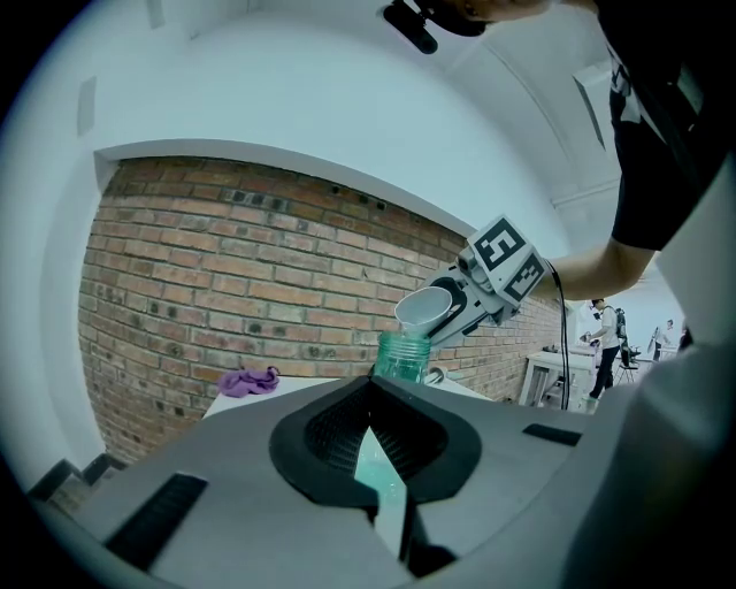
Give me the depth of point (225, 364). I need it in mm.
437 mm
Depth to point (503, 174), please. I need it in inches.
35.7 in
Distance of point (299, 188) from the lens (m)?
0.542 m
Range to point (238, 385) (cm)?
34.4 cm
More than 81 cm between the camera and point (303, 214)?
No
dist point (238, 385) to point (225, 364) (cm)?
15.7 cm
